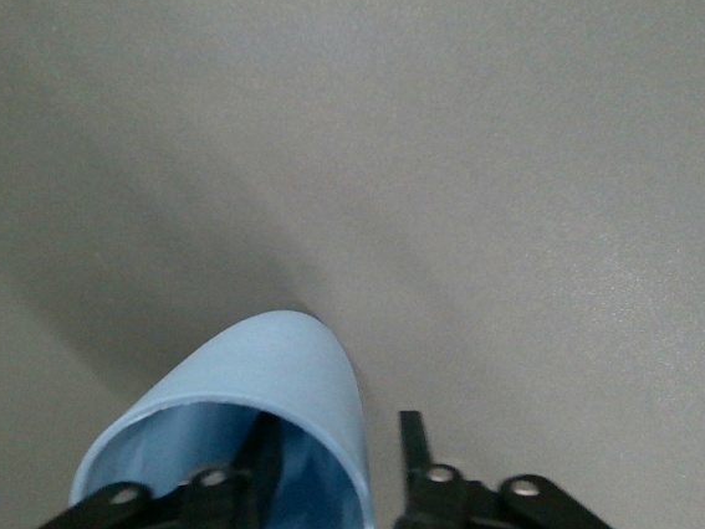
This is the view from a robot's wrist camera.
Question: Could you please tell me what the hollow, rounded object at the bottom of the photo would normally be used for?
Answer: Holding drinks

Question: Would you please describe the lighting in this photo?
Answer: The lighting is soft and rather dim, with a blurred shadow on the left side.

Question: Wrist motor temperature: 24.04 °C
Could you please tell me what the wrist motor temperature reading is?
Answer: The wrist motor temperature is 24.04 °C.

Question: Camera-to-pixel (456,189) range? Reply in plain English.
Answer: Pixel (456,189) sits about 207 mm away.

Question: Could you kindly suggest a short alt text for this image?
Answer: Light-blue cup at a black robot gripper above a plain grey surface

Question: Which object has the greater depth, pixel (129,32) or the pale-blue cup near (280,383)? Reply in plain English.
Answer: Pixel (129,32) lies farther out.

